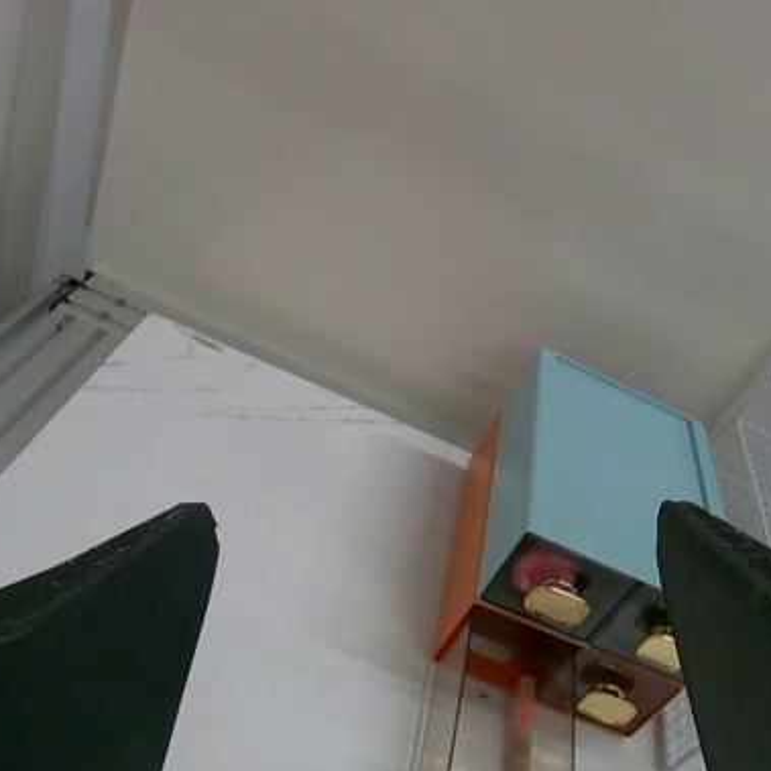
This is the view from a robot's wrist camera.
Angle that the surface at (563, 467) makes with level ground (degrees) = 3
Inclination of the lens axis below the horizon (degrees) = 34
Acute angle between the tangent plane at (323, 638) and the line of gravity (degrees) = 90
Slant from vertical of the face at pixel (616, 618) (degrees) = 2
